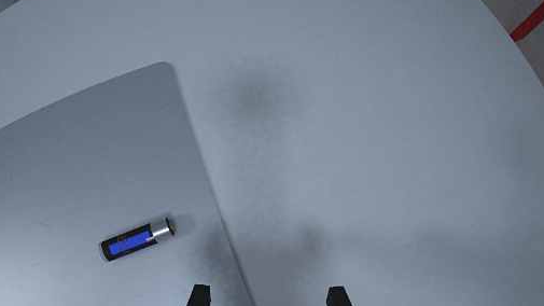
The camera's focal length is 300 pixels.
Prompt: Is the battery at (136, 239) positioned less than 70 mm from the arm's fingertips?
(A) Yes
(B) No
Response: B

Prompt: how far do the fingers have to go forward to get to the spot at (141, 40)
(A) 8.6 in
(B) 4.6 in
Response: A

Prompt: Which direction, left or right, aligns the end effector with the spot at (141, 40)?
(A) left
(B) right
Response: A

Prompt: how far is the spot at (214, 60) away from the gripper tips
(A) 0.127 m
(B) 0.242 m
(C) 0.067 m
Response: B

